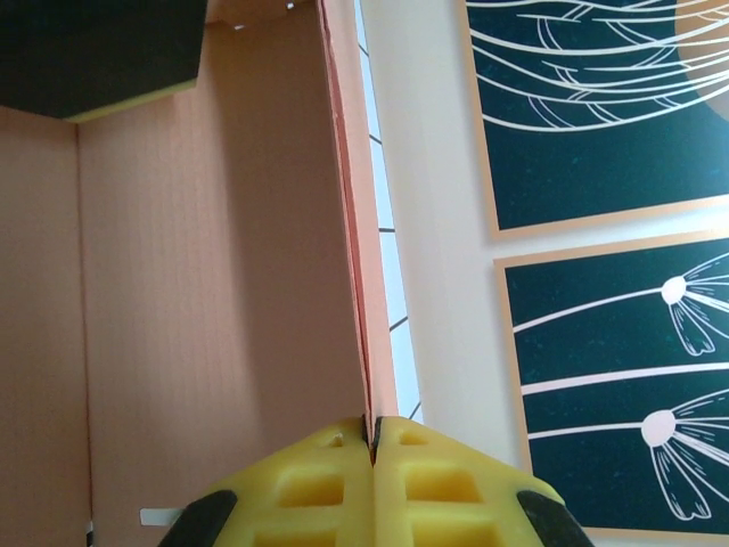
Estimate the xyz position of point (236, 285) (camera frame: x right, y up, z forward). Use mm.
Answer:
(-43, -2, 150)

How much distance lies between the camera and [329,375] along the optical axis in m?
0.135

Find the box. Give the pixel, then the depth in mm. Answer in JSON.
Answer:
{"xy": [205, 285], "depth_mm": 154}

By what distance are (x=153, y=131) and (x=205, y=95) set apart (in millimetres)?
24

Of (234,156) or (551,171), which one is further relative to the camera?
(551,171)

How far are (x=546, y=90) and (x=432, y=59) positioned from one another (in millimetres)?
133

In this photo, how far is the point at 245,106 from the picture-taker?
0.143m

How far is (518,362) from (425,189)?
0.229 metres

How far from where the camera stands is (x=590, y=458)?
502 millimetres

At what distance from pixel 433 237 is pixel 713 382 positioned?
12.87 inches

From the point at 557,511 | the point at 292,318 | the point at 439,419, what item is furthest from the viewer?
the point at 439,419

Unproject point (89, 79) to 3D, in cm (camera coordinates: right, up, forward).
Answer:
(-6.2, 4.5, 10.1)

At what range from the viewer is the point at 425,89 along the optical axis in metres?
0.525

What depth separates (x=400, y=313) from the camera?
48.9 cm

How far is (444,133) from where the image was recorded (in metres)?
0.523

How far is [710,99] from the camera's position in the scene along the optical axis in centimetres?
44.0

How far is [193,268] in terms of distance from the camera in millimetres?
156

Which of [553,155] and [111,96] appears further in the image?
[553,155]
